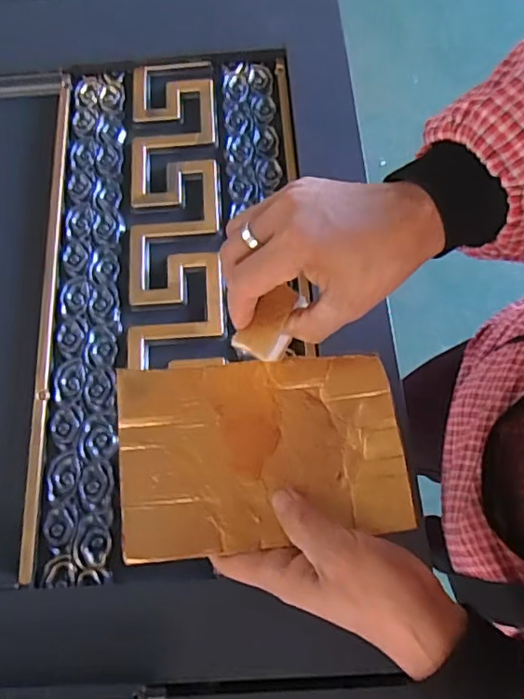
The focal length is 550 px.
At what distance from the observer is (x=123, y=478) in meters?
0.321

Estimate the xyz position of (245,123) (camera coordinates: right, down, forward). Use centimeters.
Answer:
(-1.9, -25.6, 61.6)

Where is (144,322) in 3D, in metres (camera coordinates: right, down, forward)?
(-0.117, -0.027, 0.544)

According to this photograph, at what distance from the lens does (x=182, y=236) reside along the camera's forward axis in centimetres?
57.1

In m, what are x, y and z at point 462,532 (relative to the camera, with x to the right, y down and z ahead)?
(0.143, 0.132, 0.413)

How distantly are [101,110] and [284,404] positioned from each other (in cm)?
45.9

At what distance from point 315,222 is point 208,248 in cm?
30.9

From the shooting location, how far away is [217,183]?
1.937 ft

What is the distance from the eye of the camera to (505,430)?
407 millimetres

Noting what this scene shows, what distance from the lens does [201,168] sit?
0.592 m

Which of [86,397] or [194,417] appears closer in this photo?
[194,417]

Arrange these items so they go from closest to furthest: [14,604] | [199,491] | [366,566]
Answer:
[366,566]
[199,491]
[14,604]

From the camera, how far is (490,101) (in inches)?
10.85

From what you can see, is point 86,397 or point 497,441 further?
point 86,397

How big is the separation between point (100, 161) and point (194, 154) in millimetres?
106

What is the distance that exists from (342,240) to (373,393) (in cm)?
11.3

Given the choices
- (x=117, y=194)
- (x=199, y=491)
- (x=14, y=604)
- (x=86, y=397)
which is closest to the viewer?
(x=199, y=491)

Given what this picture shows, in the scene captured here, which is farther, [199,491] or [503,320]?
[503,320]

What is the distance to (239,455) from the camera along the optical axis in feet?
1.117

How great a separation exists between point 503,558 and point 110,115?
58.1 centimetres

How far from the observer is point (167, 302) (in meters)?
0.545

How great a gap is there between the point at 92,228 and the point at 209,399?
1.026 feet

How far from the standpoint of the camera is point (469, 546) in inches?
16.04
